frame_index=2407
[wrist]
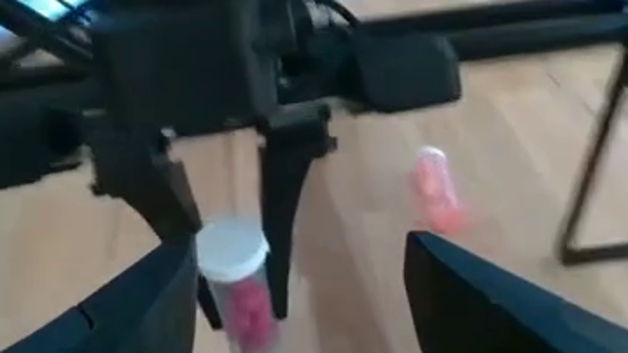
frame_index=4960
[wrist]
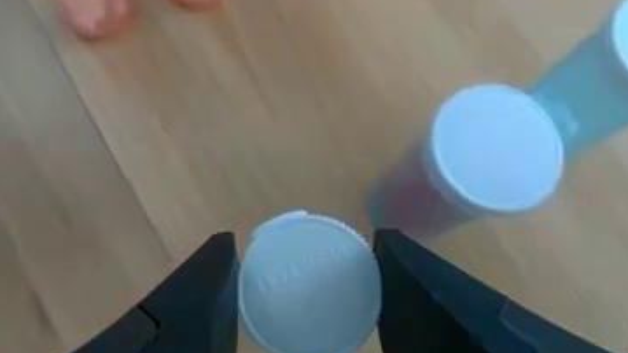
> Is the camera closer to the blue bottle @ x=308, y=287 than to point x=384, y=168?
Yes.
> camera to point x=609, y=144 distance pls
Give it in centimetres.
The z-distance from the camera to point x=609, y=144 is 18.8 cm.
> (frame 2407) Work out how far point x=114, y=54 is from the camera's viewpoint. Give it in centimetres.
The camera sees point x=114, y=54 at a depth of 14.0 cm.
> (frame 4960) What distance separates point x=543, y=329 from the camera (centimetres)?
Point x=543, y=329 is at a depth of 7.2 cm.
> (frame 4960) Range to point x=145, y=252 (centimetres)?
The range from the camera to point x=145, y=252 is 30.1 cm.
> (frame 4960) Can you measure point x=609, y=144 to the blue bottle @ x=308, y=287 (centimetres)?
The blue bottle @ x=308, y=287 lies at a distance from point x=609, y=144 of about 13.1 cm.
